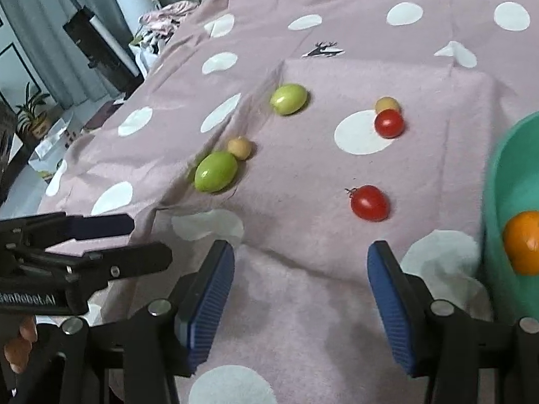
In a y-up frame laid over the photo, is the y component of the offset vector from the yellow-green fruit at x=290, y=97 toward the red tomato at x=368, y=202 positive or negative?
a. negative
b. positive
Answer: a
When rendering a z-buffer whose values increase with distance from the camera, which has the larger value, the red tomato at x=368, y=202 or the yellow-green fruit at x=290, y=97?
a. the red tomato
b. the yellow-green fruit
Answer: b
